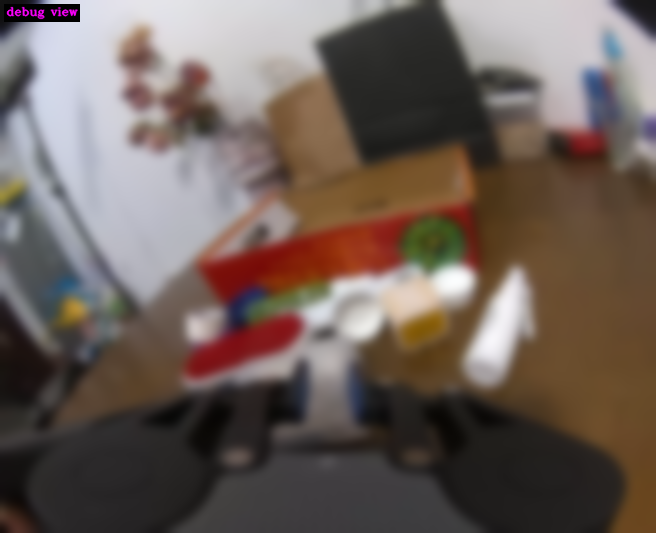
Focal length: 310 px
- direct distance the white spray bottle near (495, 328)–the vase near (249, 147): 658mm
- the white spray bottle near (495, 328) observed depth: 168mm
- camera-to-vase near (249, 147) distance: 634mm
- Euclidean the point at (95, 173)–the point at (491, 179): 1628mm
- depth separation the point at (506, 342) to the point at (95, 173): 929mm
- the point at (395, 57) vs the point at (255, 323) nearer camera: the point at (255, 323)
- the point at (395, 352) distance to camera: 224mm
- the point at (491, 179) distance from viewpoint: 411mm
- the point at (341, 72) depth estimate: 452mm
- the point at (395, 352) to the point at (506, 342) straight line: 86mm
